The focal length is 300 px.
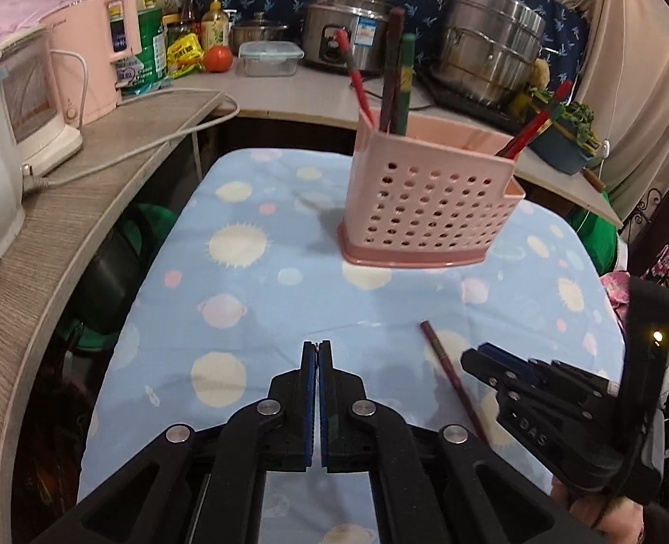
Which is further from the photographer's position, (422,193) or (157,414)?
(422,193)

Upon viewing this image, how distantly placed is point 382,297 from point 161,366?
0.214 metres

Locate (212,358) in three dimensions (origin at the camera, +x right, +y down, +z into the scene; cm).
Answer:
(-10.1, 7.2, 22.2)

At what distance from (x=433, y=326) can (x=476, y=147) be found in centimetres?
19.6

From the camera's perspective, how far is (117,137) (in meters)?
0.300

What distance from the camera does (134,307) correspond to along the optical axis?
0.779ft

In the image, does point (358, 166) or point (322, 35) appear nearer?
point (358, 166)

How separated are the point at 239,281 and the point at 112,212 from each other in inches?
5.92

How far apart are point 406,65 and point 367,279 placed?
0.670 feet

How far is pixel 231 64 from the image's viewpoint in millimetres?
581

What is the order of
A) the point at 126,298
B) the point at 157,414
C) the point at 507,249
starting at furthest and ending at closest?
the point at 126,298
the point at 507,249
the point at 157,414

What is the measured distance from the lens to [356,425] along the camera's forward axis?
2.91 inches

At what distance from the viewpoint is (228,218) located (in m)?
0.325

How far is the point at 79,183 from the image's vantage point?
0.233 meters

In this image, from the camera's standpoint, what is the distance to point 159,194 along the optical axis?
0.540 m

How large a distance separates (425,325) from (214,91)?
1.652ft

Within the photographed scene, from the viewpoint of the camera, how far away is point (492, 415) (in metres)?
0.221

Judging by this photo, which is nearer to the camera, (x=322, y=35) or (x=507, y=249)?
(x=507, y=249)

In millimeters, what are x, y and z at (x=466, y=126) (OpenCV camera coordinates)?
(136, -147, 252)

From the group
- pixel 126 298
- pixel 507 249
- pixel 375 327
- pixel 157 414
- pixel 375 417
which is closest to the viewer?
pixel 375 417

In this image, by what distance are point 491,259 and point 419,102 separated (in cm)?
47.3

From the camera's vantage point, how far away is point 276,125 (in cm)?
48.3

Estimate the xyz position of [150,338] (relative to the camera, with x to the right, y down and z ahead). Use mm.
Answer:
(-163, 60, 220)
